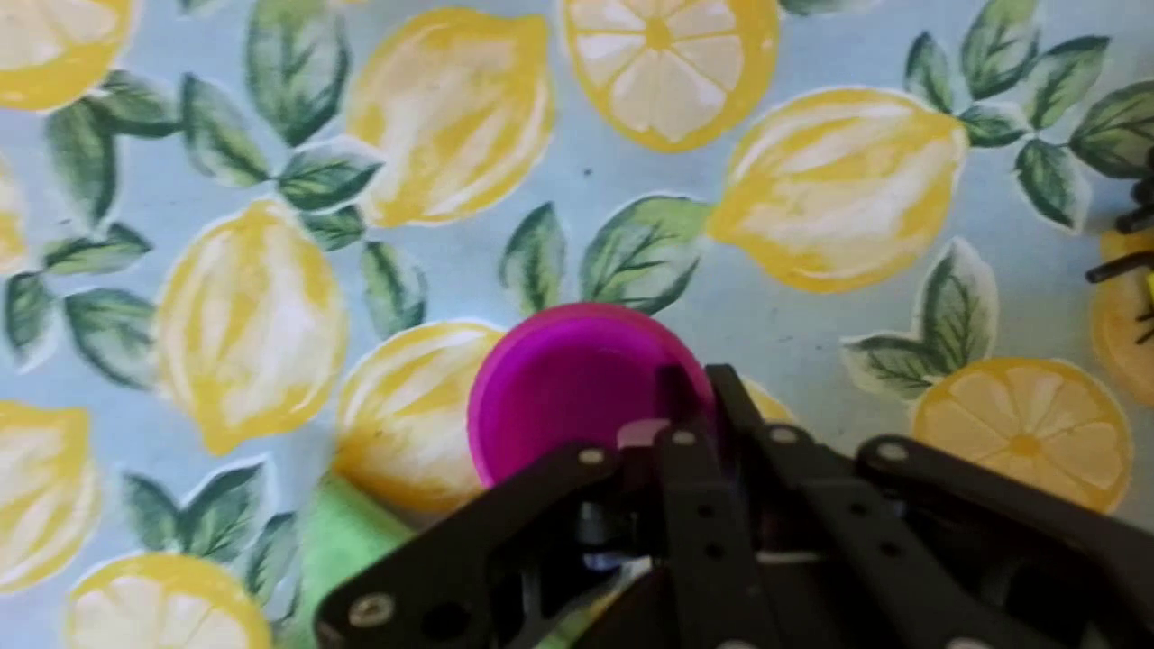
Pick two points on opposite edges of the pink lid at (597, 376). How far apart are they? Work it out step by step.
Real size ≈ 5.8 cm
Opposite edges: (467, 413), (690, 351)
Apparent size = √((690 − 467)² + (413 − 351)²) = 231 px
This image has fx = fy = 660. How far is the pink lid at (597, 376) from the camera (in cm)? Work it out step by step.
Distance from the camera = focal length × real size / apparent size = 660 × 5.8 / 231 = 16.6 cm
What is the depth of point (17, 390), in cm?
24.1
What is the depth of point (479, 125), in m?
0.230
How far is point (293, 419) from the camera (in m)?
0.239
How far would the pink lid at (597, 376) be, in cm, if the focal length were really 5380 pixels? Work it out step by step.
Distance from the camera = focal length × real size / apparent size = 5380 × 5.8 / 231 = 135.1 cm
